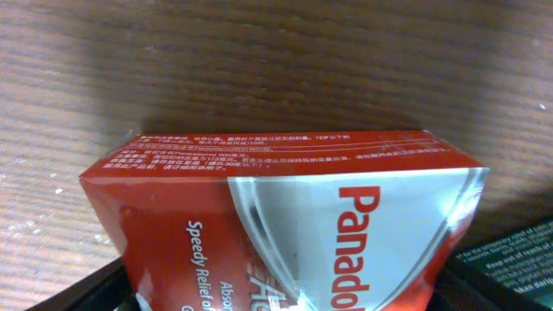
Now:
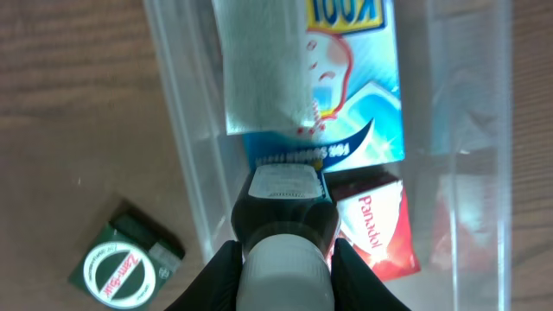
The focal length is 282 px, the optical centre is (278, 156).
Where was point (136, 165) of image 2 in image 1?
out of view
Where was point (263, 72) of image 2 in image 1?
out of view
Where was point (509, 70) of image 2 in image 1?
out of view
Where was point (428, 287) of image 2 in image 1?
out of view
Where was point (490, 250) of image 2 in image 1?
out of view
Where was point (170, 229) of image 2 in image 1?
out of view
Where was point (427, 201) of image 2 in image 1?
out of view
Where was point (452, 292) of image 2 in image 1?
out of view
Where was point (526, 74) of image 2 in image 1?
out of view
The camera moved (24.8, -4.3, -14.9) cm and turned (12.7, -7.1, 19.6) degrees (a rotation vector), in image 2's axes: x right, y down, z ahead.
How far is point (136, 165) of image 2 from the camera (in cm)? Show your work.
Same point in image 1: out of view, so can't triangulate
Depth by eye ≈ 22.2 cm
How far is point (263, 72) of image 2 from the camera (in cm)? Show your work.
Same point in image 1: out of view, so can't triangulate
Depth by eye ≈ 15.3 cm
